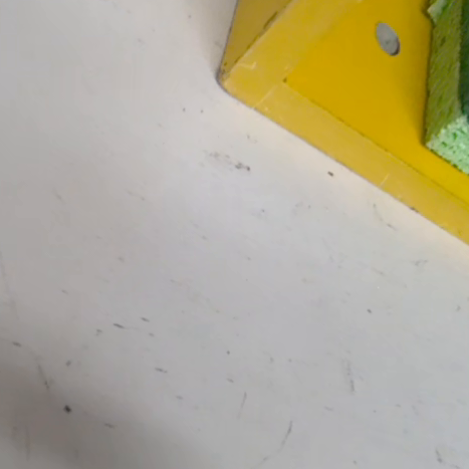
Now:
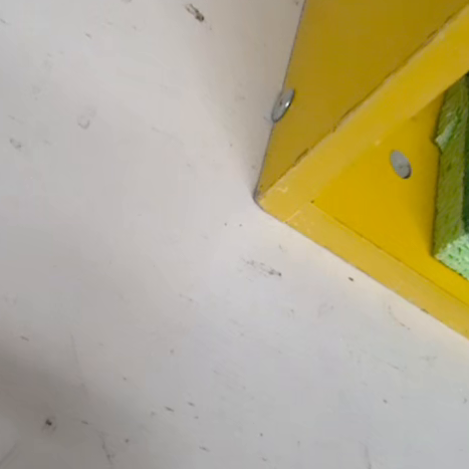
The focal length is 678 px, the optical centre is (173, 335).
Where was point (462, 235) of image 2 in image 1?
[458, 118]
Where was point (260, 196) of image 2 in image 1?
[224, 76]
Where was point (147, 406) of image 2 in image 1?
[91, 323]
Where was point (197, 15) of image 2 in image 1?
out of view
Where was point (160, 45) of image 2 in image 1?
out of view
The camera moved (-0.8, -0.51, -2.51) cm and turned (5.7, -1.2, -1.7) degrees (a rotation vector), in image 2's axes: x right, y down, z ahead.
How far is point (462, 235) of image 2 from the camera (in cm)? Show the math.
Same point in image 1: (458, 118)
Lens distortion: small, but non-square pixels can throw off triangulation
Depth by eye ≈ 20.7 cm
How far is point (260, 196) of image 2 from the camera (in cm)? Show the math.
Same point in image 1: (224, 76)
Lens distortion: small, but non-square pixels can throw off triangulation
Depth by eye ≈ 20.4 cm
